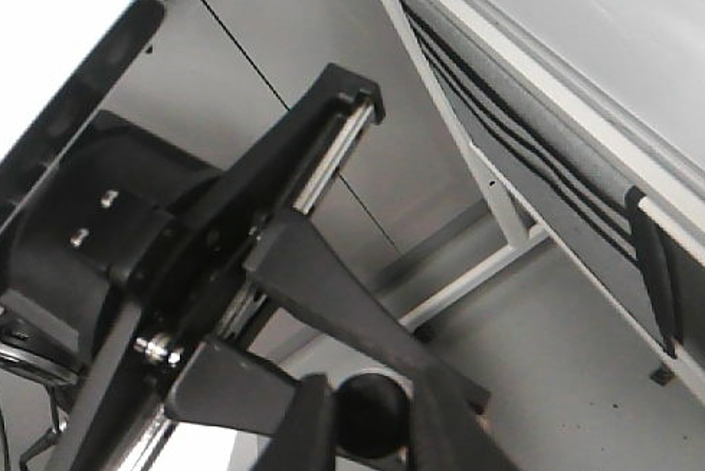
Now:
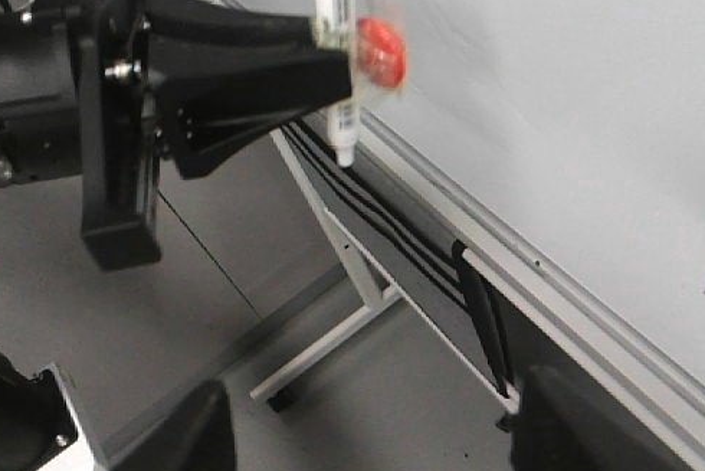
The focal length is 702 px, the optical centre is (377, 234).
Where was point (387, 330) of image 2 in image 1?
[532, 270]
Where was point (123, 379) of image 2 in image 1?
hidden
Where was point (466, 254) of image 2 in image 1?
[644, 203]
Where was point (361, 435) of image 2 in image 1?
[502, 376]
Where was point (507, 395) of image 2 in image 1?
[674, 354]
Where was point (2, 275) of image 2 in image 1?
hidden
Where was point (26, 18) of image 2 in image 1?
moved
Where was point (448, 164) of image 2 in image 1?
[635, 101]
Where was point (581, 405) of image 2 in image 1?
on the gripper
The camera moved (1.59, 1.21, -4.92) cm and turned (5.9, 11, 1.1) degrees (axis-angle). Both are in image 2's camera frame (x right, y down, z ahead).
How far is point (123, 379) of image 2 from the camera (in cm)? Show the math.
Same point in image 1: hidden, so can't triangulate
Estimated depth: about 131.7 cm
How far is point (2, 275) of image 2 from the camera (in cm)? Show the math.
Same point in image 1: hidden, so can't triangulate
Estimated depth: about 103.8 cm
